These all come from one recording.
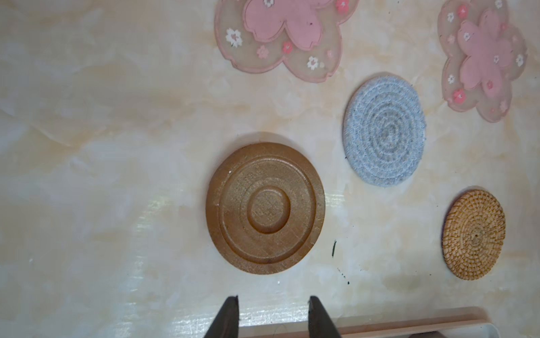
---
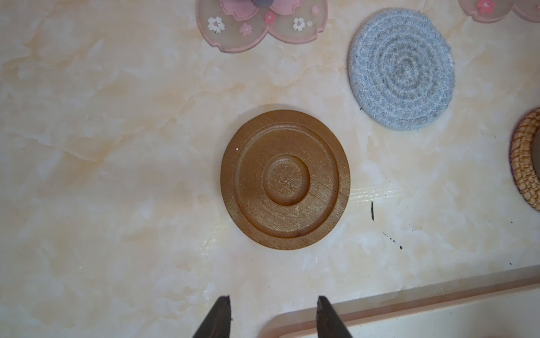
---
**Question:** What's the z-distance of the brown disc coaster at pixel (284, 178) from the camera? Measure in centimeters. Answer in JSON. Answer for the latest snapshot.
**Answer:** {"value_cm": 19.3}

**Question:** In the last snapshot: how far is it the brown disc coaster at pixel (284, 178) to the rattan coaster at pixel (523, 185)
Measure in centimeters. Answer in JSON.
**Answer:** {"value_cm": 23.3}

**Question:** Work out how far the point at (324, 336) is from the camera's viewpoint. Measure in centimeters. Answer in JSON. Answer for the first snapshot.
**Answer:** {"value_cm": 6.7}

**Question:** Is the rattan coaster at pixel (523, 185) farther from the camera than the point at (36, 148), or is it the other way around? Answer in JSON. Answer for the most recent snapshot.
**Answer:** {"value": "rattan coaster at pixel (523, 185)"}

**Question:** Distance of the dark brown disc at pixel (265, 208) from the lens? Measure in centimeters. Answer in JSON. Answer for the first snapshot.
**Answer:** {"value_cm": 20.3}

